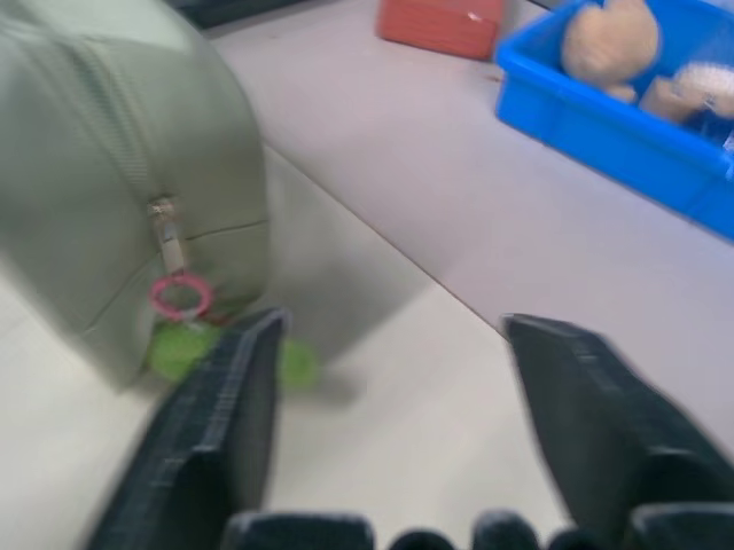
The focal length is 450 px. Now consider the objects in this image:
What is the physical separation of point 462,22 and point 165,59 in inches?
14.69

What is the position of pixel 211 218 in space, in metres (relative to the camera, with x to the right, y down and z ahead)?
(-0.057, -0.021, 0.172)

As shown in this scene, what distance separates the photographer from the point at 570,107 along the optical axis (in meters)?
0.345

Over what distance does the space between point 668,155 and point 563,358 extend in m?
0.325

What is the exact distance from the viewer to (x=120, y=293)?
6.68 inches

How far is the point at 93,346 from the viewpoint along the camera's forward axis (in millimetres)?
179

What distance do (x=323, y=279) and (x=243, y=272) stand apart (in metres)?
0.076

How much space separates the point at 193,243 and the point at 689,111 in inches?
16.15

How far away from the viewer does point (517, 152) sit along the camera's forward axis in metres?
0.374

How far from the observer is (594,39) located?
0.390m

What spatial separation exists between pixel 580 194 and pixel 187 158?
30.5cm

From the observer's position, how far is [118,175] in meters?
0.143

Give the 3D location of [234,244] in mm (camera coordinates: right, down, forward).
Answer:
(-53, -12, 189)

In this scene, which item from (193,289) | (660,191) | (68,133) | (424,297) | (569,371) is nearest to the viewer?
(569,371)

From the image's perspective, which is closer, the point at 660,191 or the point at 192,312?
the point at 192,312

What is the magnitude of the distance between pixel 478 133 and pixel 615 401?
354 millimetres

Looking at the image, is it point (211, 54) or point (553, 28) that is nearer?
point (211, 54)

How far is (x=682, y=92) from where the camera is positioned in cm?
37.9

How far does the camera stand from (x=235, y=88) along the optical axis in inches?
6.19

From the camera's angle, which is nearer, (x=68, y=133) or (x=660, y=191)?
(x=68, y=133)

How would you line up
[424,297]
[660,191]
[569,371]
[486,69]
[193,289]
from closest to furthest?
[569,371] → [193,289] → [424,297] → [660,191] → [486,69]

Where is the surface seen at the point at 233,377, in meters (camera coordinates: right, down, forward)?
(-0.019, 0.016, 0.068)

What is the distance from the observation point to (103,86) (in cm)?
13.1
